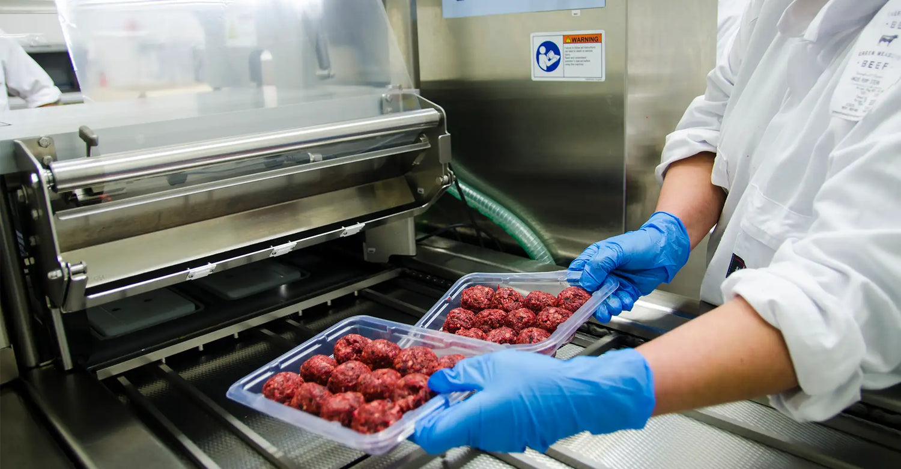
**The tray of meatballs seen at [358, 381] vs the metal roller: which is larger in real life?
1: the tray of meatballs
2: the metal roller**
2

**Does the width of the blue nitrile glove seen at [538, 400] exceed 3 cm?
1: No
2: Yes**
2

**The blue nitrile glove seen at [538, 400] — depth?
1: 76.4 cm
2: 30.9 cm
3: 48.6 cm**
1

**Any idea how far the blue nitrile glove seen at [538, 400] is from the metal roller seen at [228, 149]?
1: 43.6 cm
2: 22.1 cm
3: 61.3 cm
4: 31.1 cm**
1

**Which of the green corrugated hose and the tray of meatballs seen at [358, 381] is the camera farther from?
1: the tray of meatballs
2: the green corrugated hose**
2

